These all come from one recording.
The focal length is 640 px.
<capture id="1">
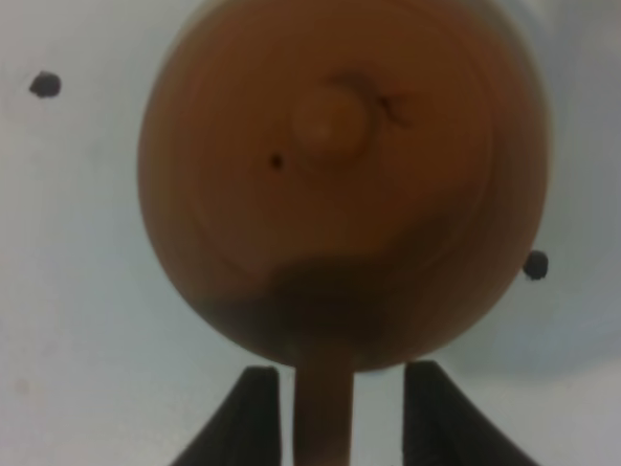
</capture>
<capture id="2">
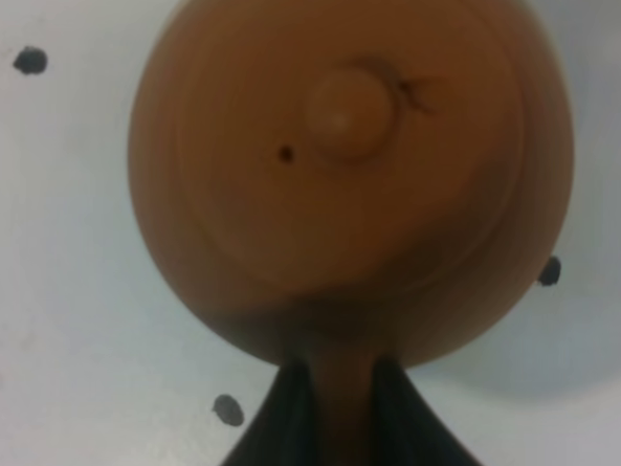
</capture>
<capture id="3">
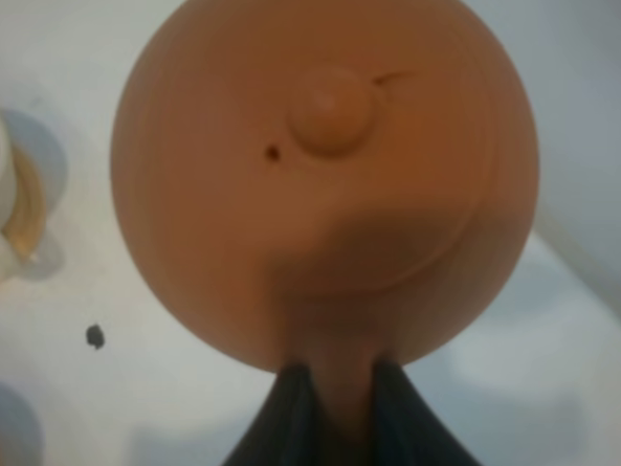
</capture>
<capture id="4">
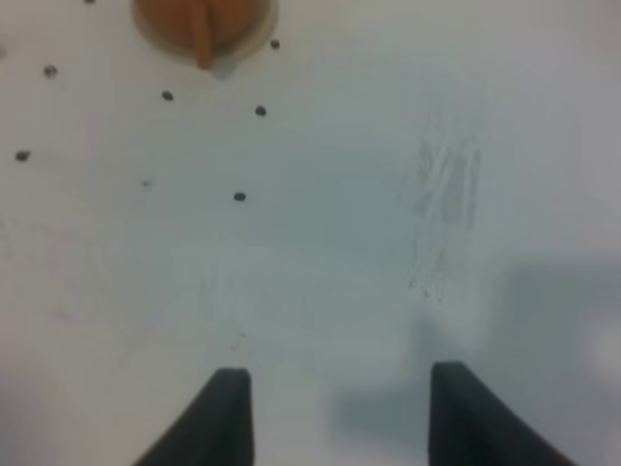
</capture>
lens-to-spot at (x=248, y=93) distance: 0.479m
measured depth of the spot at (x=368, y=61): 0.495m
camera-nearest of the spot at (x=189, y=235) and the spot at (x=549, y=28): the spot at (x=189, y=235)
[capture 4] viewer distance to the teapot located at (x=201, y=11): 0.433m
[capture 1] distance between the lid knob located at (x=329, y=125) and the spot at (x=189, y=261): 0.038m
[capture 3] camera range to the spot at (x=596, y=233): 0.349m
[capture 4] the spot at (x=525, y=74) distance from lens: 0.497m
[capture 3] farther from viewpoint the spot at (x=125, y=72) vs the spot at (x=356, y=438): the spot at (x=125, y=72)
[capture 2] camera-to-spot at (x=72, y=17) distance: 0.170m
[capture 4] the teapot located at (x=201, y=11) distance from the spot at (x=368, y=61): 0.134m
